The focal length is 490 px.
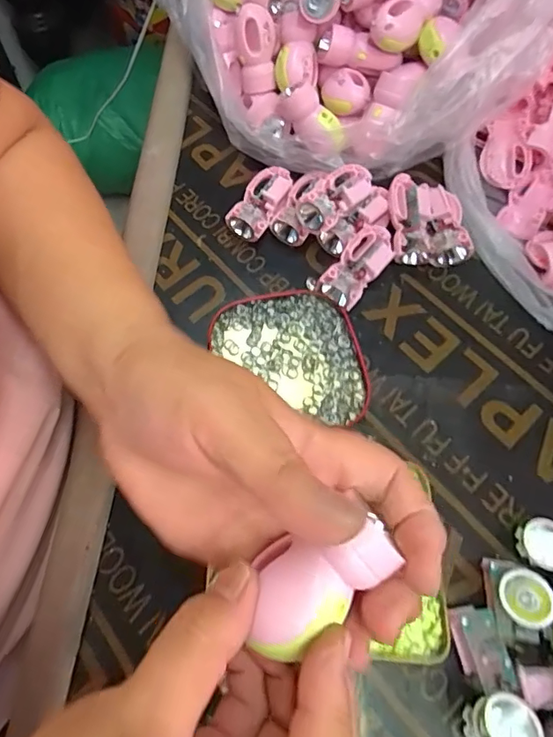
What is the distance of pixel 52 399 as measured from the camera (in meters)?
0.303

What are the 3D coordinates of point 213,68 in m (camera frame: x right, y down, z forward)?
(-0.052, -0.250, 0.361)

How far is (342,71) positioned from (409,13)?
6.0 centimetres

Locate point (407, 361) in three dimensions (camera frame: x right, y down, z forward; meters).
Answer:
(0.086, -0.012, 0.364)

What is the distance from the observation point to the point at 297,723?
0.588 feet

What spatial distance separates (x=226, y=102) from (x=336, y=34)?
10.2 centimetres

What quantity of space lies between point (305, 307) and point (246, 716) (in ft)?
0.747

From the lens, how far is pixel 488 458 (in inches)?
13.72

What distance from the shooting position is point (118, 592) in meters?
0.304

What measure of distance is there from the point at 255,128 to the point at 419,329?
19.9cm

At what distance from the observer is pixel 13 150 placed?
0.897ft

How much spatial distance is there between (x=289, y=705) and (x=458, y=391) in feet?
0.705

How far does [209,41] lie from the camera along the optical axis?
14.07 inches

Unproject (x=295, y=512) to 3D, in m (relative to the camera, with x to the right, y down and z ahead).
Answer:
(0.004, 0.043, 0.177)

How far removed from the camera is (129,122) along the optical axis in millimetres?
959

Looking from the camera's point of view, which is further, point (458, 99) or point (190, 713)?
point (458, 99)

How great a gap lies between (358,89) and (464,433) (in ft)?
0.859

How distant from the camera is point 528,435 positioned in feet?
1.170

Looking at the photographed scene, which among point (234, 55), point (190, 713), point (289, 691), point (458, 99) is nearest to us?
point (190, 713)

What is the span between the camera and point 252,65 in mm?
372

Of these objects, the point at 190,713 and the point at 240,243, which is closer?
the point at 190,713

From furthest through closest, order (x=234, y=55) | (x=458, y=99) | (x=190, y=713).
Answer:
(x=234, y=55) > (x=458, y=99) > (x=190, y=713)
